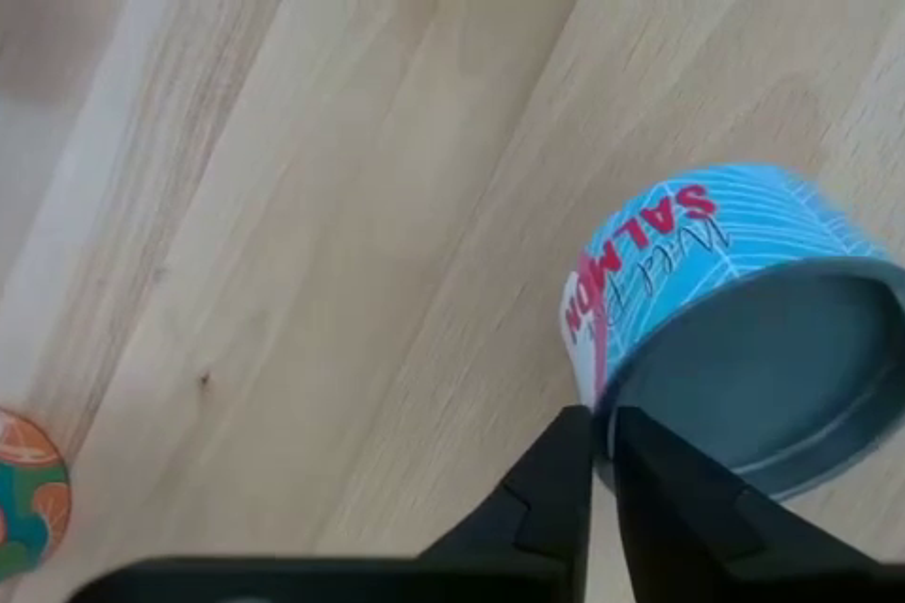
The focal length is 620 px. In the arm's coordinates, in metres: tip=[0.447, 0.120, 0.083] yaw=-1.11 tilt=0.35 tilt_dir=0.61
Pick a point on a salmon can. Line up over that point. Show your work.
Salmon can: pixel (755, 325)
Spot straight below the gripper: (592, 393)
Offset right in the picture: about 0.028 m
Offset up in the picture: about 0.022 m
Picture right, in the arm's axes = (cos(yaw), sin(yaw)) = (cos(-1.11), sin(-1.11)) = (0.445, -0.896)
Picture up, in the arm's axes = (-sin(yaw), cos(yaw)) = (0.896, 0.445)
Move = offset right * picture right + offset up * picture up = 0.028 * (0.445, -0.896) + 0.022 * (0.896, 0.445) = (0.032, -0.015) m
New position = tip + move = (0.447, 0.120) + (0.032, -0.015) = (0.479, 0.105) m
Length of the move = sqrt(0.032^2 + (-0.015)^2) = 0.035 m
Lined up to begin with (within 0.02 m)? 0.035 >= 0.02, so no
